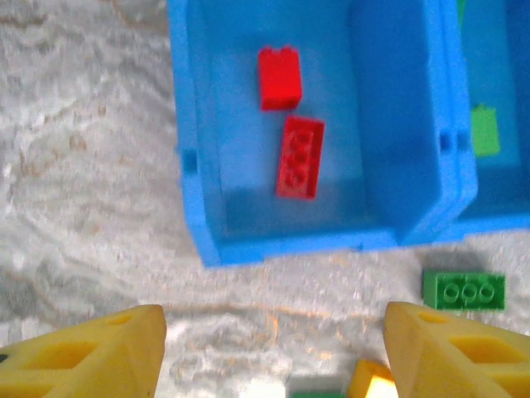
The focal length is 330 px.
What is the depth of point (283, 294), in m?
0.284
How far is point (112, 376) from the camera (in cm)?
6.5
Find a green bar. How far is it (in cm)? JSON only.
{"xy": [463, 291], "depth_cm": 28.0}
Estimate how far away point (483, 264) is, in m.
0.299
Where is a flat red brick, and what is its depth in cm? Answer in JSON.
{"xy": [299, 157], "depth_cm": 27.0}
